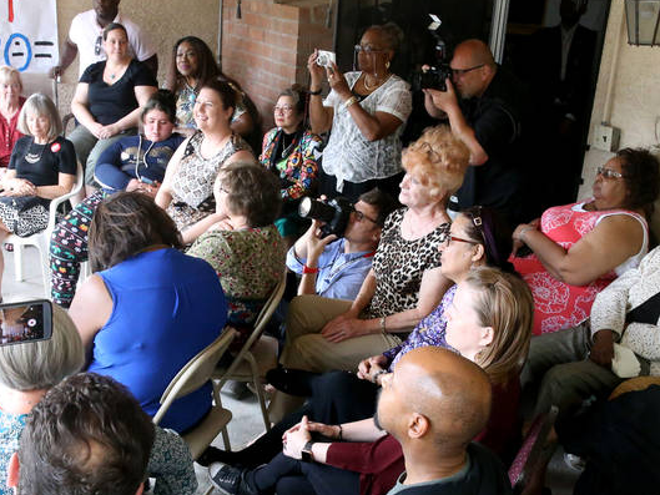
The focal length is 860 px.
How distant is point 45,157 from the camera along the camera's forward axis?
4.58m

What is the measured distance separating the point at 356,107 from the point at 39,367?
2778 mm

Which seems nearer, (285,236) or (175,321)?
(175,321)

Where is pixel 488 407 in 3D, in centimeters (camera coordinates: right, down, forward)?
(30, 30, 159)

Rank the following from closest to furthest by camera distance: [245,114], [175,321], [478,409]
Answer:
1. [478,409]
2. [175,321]
3. [245,114]

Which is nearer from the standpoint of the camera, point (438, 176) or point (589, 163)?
point (438, 176)

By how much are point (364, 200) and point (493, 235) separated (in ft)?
2.07

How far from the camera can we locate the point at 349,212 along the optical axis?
3973 millimetres

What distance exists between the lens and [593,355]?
3155 mm

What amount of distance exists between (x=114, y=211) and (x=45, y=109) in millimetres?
2230

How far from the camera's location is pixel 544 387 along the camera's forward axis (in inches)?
122

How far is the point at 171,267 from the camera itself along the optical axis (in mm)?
2494

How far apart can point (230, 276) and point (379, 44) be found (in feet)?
6.23

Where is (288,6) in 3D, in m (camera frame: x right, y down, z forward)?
(-0.28, -1.60, 5.87)

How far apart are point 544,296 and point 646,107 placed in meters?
1.02

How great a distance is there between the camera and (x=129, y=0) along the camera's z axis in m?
6.72

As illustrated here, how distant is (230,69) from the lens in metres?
6.85

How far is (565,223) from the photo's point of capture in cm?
350

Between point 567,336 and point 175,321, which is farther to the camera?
point 567,336

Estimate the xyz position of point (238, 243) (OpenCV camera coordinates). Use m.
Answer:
(-0.32, -0.01, 3.02)

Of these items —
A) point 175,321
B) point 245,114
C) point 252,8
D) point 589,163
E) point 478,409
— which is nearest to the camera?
point 478,409

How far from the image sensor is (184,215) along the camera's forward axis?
4.07 m

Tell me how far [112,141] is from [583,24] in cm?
265
